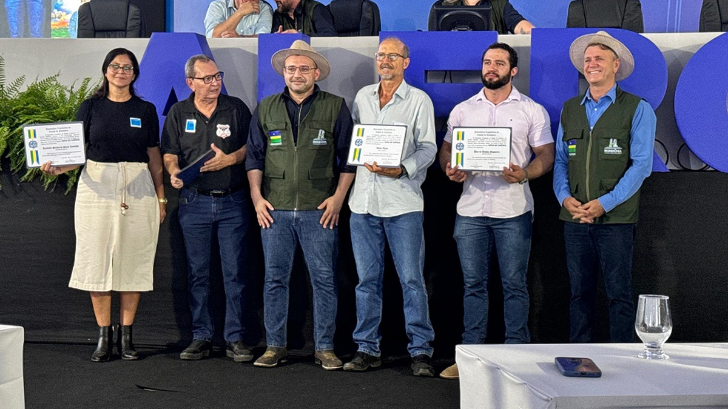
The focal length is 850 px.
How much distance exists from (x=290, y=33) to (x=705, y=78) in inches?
91.7

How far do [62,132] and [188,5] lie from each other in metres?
4.49

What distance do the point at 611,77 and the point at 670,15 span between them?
13.8 ft

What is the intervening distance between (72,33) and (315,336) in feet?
18.0

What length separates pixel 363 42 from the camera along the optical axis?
497cm

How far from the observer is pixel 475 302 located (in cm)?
420

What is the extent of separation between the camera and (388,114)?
13.9 feet

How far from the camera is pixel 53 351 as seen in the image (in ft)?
15.1

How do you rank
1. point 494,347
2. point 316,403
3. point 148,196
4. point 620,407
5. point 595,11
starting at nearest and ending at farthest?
1. point 620,407
2. point 494,347
3. point 316,403
4. point 148,196
5. point 595,11

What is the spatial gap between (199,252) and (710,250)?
8.81 feet

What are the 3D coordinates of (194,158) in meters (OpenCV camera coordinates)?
(-0.88, -0.24, 4.41)

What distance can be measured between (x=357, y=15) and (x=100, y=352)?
2862 mm

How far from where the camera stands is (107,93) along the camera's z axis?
4395 millimetres

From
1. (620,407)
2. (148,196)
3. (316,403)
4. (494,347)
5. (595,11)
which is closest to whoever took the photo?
(620,407)

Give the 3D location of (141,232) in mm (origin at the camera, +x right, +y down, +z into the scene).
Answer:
(-1156, 145, 4410)

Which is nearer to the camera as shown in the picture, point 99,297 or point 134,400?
point 134,400

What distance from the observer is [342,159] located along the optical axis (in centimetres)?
429

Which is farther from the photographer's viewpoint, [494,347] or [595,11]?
[595,11]

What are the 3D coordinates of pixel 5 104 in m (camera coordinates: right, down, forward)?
(-2.03, -0.57, 4.81)

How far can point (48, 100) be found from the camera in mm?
4914

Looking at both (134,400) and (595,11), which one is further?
(595,11)

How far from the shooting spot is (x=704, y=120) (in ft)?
14.8

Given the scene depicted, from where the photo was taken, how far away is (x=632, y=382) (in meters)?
1.81
